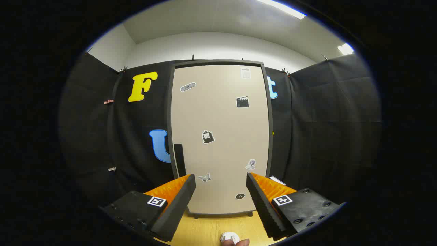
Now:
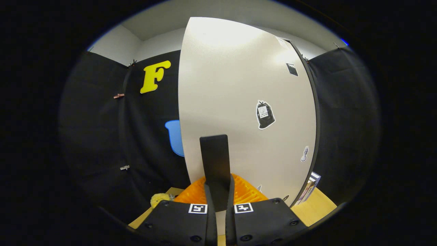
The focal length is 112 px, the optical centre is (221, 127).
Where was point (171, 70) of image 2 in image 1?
[158, 82]
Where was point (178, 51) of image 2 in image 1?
[166, 63]
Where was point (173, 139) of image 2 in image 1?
[156, 146]
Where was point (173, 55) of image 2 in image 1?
[161, 66]
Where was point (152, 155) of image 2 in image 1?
[137, 159]
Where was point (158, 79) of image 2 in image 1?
[145, 90]
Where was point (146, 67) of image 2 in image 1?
[135, 76]
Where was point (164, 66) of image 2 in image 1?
[152, 77]
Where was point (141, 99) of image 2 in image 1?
[128, 107]
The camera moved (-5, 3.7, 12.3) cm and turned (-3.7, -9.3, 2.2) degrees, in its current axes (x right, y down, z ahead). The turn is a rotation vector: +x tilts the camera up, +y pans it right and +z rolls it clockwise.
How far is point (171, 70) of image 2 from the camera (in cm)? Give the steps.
In image 1: (158, 82)
Lens distortion: too large to triangulate
Depth by eye ~ 68.6 cm
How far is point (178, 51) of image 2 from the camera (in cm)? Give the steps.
In image 1: (166, 63)
Lens distortion: too large to triangulate
Depth by eye ~ 67.7 cm
